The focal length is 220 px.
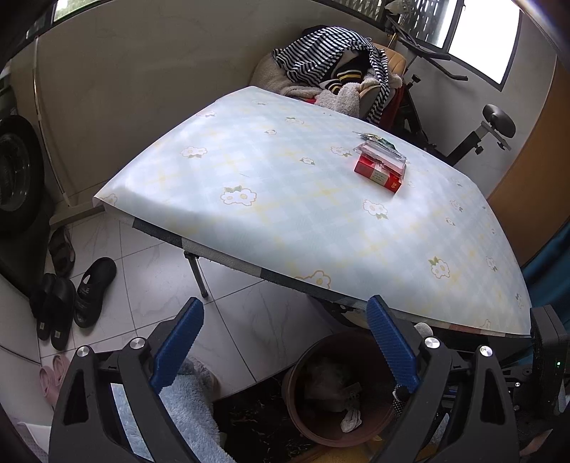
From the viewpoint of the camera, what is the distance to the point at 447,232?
31.6 centimetres

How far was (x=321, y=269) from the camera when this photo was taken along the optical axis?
23.4 centimetres

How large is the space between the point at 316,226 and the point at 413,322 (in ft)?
0.576

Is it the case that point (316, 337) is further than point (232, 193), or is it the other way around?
point (316, 337)

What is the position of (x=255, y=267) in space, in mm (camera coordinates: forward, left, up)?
(232, 30, -33)

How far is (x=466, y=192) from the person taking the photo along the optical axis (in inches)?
18.19

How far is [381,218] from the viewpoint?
0.298 meters

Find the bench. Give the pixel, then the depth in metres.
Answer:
(285,185), 0.302 metres

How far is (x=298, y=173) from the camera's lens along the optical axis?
1.075 feet

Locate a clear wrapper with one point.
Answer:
[383,155]

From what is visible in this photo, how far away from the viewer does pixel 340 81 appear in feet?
2.256

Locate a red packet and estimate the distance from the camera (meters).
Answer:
[378,175], 0.345 meters

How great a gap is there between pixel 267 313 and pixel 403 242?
518 mm

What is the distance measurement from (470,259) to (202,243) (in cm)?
43.1

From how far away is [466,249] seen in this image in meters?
0.300

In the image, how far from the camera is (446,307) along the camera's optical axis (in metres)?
0.226

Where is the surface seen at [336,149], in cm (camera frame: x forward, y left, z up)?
(40.5, -10.5, 17.4)

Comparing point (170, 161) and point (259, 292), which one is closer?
point (170, 161)

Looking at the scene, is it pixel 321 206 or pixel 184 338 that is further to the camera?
pixel 321 206

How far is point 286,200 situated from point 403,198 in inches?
8.58
